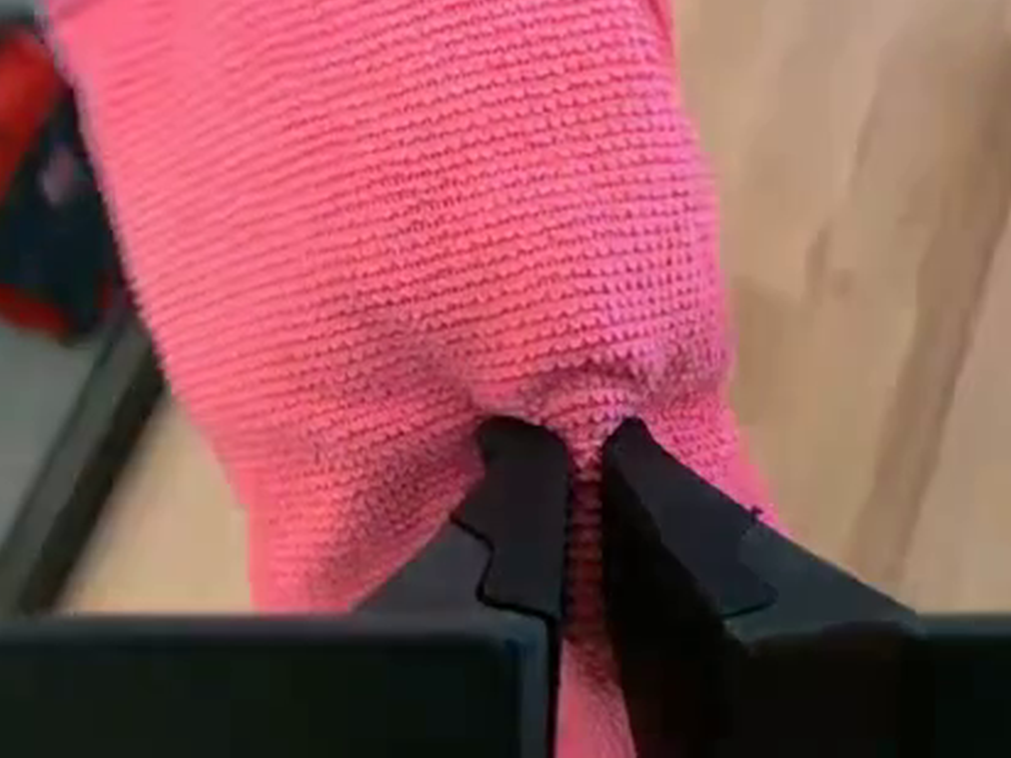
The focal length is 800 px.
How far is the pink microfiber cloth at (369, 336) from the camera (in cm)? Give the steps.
Real size ≈ 7.2 cm
Endpoints: (179, 398), (715, 226)
Size in the image = sqrt((715 - 179)^2 + (398 - 226)^2) = 563 px
Depth = focal length * real size / size in the image = 800 * 7.2 / 563 = 10.2 cm
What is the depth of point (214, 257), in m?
0.10
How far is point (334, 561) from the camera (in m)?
0.10
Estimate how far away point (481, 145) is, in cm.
9.4
